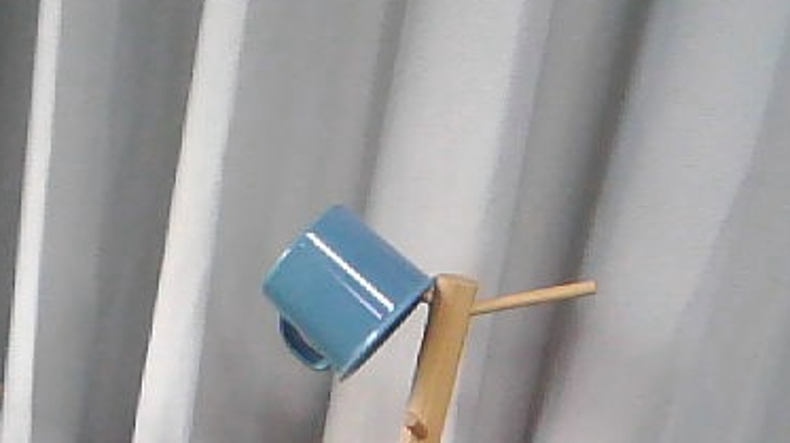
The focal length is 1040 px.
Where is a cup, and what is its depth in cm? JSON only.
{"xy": [342, 289], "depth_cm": 53.0}
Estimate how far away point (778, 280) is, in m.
0.594
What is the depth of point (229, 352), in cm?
70.4
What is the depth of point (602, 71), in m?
0.621
